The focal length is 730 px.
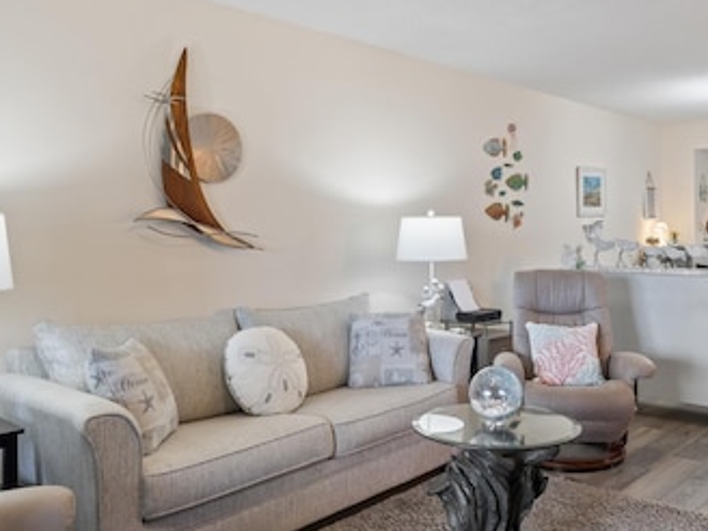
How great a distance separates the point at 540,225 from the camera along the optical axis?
6038 mm

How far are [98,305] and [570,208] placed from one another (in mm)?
4334

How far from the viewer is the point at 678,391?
4.61 meters

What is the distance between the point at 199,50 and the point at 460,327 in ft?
7.74

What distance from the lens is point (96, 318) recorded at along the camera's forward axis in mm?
3438

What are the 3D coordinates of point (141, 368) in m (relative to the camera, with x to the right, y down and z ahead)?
(-0.82, 0.40, 2.96)

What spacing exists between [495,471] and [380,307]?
2262 millimetres

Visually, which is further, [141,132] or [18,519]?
[141,132]

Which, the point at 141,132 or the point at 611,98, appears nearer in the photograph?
the point at 141,132

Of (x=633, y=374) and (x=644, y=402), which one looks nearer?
(x=633, y=374)

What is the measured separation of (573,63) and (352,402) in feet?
9.85

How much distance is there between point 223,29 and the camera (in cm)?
386

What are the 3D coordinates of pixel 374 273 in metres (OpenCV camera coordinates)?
(0.14, 0.05, 4.67)

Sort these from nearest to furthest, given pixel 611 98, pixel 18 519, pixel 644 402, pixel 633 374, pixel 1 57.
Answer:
pixel 18 519 → pixel 1 57 → pixel 633 374 → pixel 644 402 → pixel 611 98

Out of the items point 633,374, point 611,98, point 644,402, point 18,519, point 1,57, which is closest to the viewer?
point 18,519

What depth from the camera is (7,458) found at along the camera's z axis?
106 inches

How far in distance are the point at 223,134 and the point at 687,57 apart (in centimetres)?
315

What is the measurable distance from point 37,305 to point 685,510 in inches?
117

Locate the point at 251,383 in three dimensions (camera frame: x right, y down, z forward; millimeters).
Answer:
(-445, 524, 3309)

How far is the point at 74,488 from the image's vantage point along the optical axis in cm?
254

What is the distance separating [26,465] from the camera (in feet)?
9.27

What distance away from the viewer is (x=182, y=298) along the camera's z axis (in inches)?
147

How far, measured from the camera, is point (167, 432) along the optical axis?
9.71 ft
